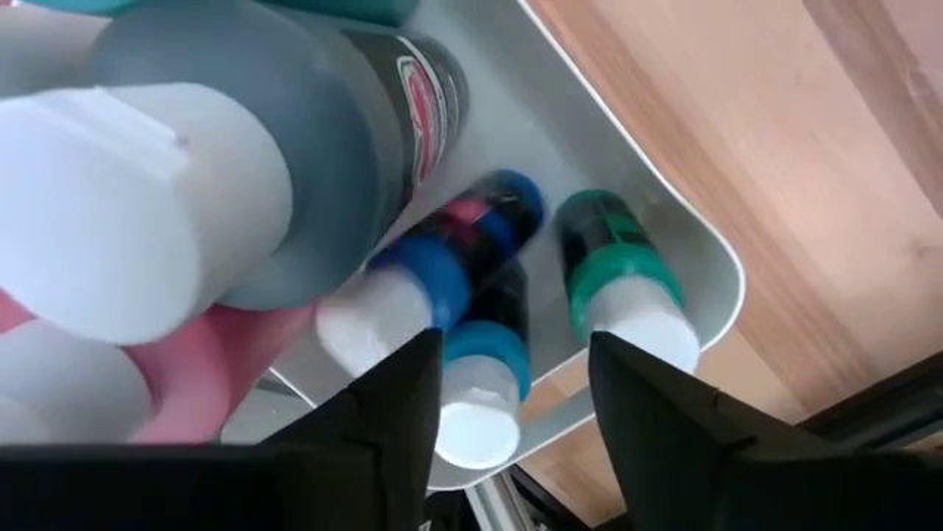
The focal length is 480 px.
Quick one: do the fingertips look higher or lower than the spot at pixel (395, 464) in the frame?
Higher
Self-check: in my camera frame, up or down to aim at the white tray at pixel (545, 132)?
Up
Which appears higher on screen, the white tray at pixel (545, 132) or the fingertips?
The white tray at pixel (545, 132)
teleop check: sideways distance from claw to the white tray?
Right 2.0 cm
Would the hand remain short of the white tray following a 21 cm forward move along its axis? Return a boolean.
False
